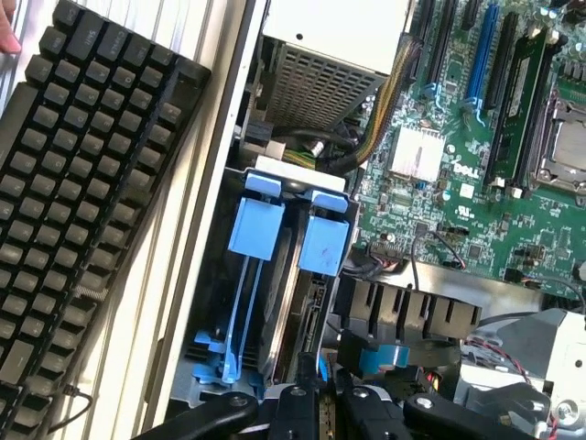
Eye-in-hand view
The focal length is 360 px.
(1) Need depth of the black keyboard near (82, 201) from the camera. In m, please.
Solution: 0.277 m
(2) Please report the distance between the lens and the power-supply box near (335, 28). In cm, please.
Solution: 16.6 cm
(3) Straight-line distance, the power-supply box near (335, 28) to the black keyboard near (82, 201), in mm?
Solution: 226 mm
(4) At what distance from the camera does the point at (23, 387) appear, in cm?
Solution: 27.9 cm
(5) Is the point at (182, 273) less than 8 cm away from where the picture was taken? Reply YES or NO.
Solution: NO
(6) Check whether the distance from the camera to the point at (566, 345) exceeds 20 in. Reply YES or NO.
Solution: NO
